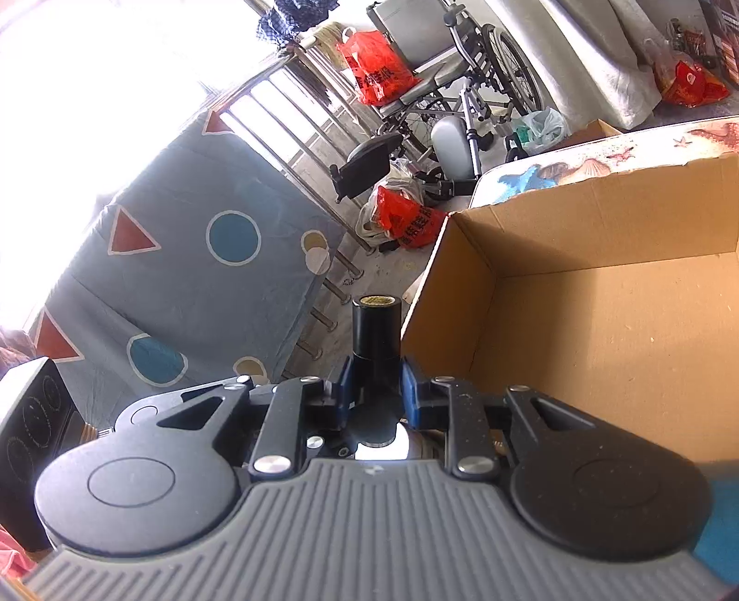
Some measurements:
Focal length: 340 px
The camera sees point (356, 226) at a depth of 172 centimeters.
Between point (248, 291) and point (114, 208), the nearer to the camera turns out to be point (114, 208).
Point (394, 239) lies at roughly 163 centimeters from the camera.
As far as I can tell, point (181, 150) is 114 centimeters from the camera.
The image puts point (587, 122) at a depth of 102 centimeters.
